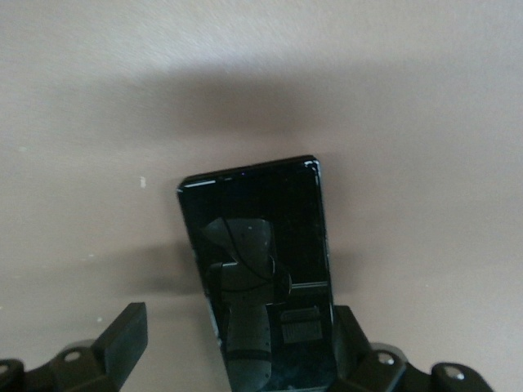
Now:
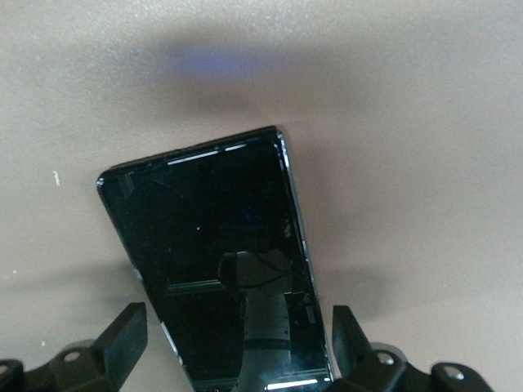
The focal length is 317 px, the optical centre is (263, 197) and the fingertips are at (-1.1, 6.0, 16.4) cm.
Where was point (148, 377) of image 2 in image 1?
[182, 357]
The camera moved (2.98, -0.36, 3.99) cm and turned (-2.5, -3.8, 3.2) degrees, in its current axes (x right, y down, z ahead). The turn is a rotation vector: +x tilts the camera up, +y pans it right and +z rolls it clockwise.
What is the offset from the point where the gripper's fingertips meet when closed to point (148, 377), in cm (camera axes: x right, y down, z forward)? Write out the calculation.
Same point in image 1: (182, 357)
Lens distortion: small
Without the rotation = (182, 357) rotated by (2.5, 3.8, -3.2) degrees = (214, 342)
Parallax in x = 214 − 148 = 66 px
Pixels from centre = 214 − 263 = -49 px
Depth = (focal length × move right − pixels from centre × move ahead) ÷ parallax = (317 × 2.98 − (-49) × 3.99) ÷ 66 = (944.66 − (-195.51)) ÷ 66 = 1140.17 ÷ 66 = 17.3 cm
Right of the camera ≈ -6.4 cm
Down from the camera ≈ 10.0 cm
Offset = (right, down, depth) − fingertips = (-6.4, 10.0, 17.3) − (-1.1, 6.0, 16.4) = (-5.3, 4.0, 0.9) cm
Between the fingers? no
